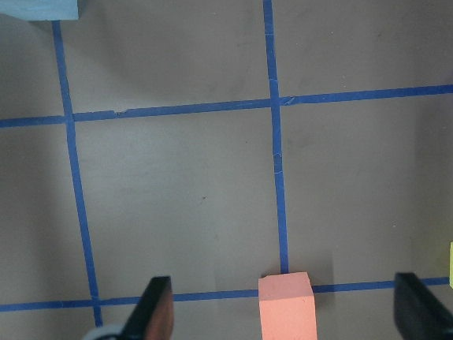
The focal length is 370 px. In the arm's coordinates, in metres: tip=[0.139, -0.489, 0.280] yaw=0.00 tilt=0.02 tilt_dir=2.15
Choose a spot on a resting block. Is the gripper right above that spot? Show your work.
Resting block: at (286, 294)
Going straight down, the gripper lands at: (267, 177)
Error right in the picture: about 0.018 m
Error up in the picture: about -0.128 m
Picture right, in the arm's axes = (cos(yaw), sin(yaw)) = (cos(0.00), sin(0.00)) = (1.000, 0.000)
Picture up, in the arm's axes = (-sin(yaw), cos(yaw)) = (0.000, 1.000)
Move = error right * picture right + error up * picture up = 0.018 * (1.000, 0.000) + (-0.128) * (0.000, 1.000) = (0.018, -0.128) m
Target = tip + move = (0.139, -0.489) + (0.018, -0.128) = (0.157, -0.617) m
Length of the move = sqrt(0.018^2 + (-0.128)^2) = 0.129 m
Lined up (within 0.02 m)? 0.129 >= 0.02, so no
